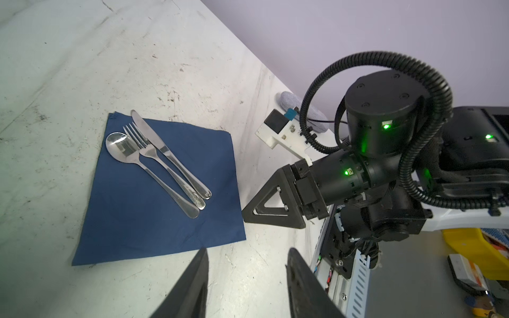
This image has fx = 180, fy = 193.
Is it false that the dark navy paper napkin seen at x=136, y=224 sits left of the photo's centre? Answer: no
Turning the picture 90 degrees clockwise into portrait, which half would hold the dark navy paper napkin seen at x=136, y=224, the bottom or top? Answer: top
